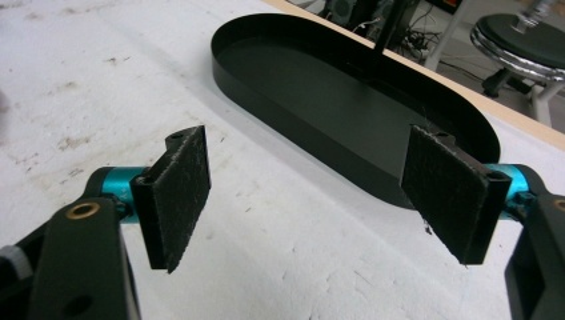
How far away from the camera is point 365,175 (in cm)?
22.4

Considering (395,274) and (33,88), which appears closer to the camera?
(395,274)

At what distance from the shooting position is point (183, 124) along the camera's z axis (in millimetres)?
249

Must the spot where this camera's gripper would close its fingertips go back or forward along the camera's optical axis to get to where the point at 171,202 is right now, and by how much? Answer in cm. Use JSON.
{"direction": "back", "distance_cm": 3.0}

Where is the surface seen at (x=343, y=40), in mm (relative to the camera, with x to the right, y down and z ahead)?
(72, -139, 334)

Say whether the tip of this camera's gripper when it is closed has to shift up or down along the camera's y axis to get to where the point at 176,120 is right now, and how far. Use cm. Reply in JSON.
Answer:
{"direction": "up", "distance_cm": 4.3}

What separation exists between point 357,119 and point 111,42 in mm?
279

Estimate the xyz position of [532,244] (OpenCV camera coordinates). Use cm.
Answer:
(5.4, 1.8, 6.2)

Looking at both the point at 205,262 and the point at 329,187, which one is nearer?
the point at 205,262

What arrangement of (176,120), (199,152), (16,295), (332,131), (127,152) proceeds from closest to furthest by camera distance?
(16,295) → (199,152) → (127,152) → (176,120) → (332,131)

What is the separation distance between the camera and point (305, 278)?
182 mm

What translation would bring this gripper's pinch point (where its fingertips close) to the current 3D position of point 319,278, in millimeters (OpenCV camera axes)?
(15, 66, 71)

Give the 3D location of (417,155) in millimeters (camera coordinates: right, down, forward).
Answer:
(48, -2, 102)

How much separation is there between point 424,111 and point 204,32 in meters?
0.273

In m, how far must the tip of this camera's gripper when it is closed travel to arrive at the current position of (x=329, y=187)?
0.123

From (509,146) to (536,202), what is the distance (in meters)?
0.298

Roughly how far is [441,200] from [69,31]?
15.69 inches

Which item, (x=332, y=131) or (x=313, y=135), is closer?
(x=313, y=135)

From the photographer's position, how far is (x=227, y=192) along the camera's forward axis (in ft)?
0.697

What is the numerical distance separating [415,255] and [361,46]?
230mm

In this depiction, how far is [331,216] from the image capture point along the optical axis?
21.4cm

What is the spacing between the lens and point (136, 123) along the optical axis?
243 millimetres

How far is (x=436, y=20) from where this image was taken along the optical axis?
1955 mm

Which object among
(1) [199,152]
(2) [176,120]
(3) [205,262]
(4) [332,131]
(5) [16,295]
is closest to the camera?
(5) [16,295]

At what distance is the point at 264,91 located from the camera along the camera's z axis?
0.970 ft

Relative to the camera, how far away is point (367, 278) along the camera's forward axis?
0.188 metres

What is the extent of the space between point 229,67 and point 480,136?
0.258m
